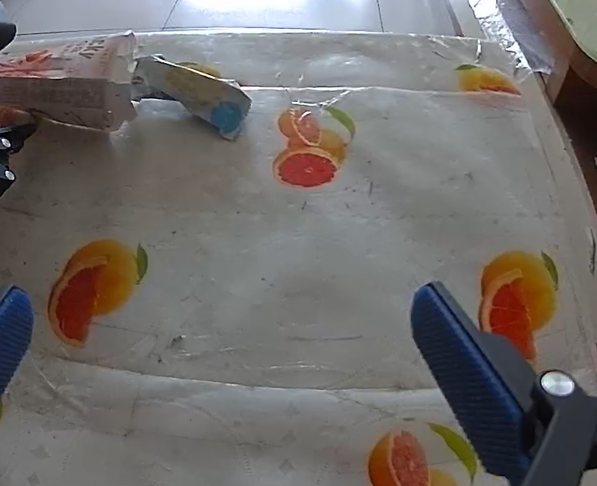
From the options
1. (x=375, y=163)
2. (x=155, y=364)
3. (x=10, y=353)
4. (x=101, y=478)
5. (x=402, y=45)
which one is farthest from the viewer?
(x=402, y=45)

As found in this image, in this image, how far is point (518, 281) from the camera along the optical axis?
0.253 meters

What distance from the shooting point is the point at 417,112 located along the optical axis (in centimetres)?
32.5

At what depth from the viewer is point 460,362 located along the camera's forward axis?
95 millimetres

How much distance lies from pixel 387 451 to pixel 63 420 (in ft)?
0.530

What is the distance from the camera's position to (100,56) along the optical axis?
27.9 centimetres

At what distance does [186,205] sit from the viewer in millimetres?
283

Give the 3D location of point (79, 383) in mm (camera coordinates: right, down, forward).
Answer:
(-111, 79, 221)

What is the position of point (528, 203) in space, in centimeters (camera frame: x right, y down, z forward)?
(15.2, -1.9, 28.1)

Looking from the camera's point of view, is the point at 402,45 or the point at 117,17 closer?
the point at 402,45

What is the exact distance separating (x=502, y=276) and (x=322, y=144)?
0.146 metres

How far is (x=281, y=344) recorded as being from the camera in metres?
0.239

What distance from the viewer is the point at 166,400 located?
0.221 meters

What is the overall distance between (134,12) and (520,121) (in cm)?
120.1

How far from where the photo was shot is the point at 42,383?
218 millimetres

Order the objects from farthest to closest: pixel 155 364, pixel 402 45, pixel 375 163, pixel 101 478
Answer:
pixel 402 45, pixel 375 163, pixel 155 364, pixel 101 478

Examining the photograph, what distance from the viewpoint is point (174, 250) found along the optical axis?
0.873 feet

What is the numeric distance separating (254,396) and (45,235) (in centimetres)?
16.6

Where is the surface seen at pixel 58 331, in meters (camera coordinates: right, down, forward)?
(-0.131, 0.055, 0.235)

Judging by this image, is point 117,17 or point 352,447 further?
point 117,17

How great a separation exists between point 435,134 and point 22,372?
30.2 centimetres

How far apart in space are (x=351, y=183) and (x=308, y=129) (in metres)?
0.054

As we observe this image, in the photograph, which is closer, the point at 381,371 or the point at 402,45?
the point at 381,371
